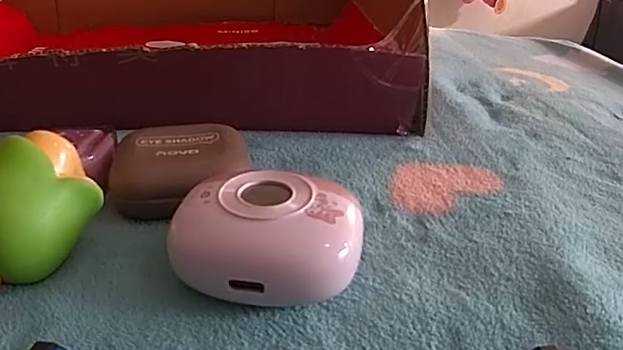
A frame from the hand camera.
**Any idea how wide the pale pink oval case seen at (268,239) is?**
Approximately 4.9 cm.

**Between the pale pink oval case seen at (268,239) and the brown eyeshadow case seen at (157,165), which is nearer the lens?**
The pale pink oval case is the nearer one.

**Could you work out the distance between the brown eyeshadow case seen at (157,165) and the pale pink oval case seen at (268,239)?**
Approximately 6.1 cm.

